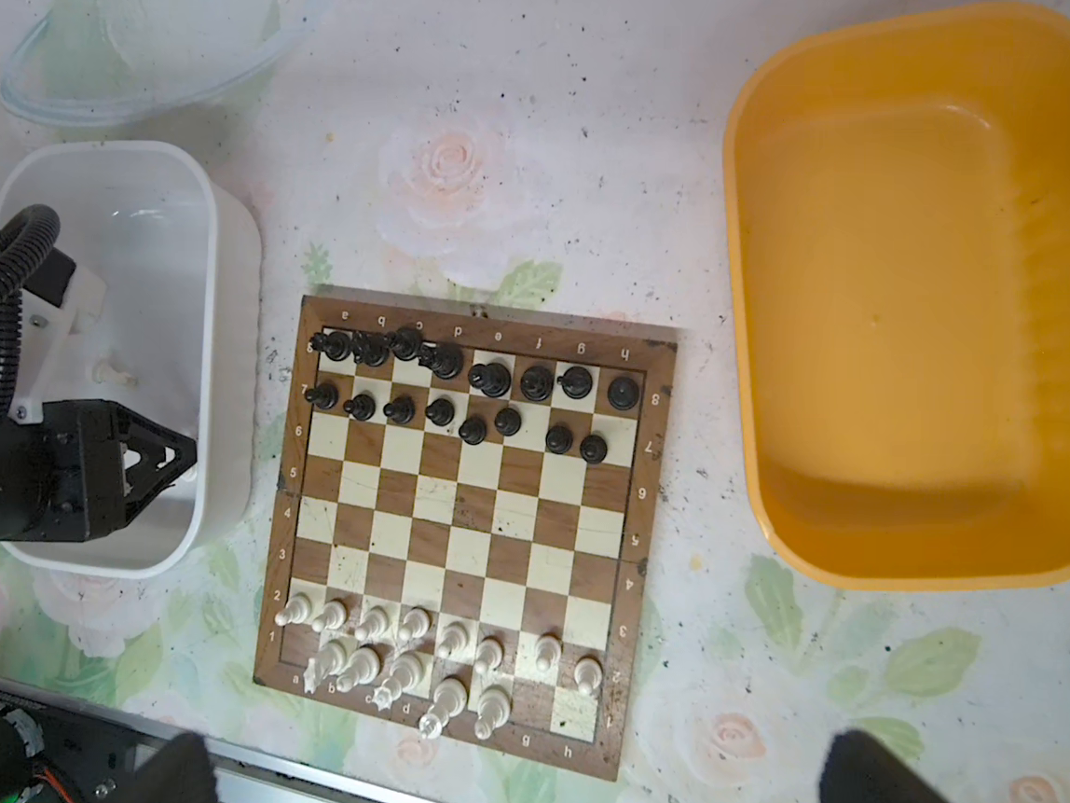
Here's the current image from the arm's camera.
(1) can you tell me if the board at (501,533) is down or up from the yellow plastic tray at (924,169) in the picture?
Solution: Down
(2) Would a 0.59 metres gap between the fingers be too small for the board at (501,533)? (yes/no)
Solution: No
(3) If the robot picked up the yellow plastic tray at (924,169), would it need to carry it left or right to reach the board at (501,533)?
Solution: Left
